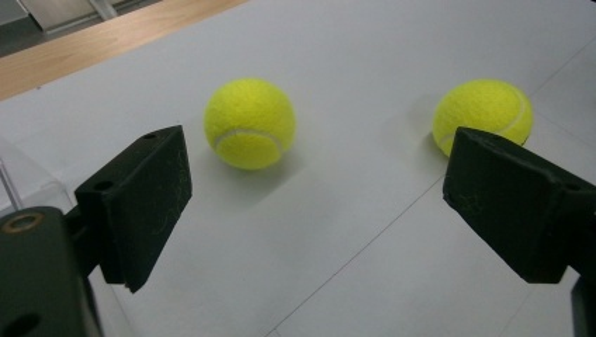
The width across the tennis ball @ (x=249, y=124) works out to six centimetres.
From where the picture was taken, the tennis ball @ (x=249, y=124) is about twenty centimetres away.
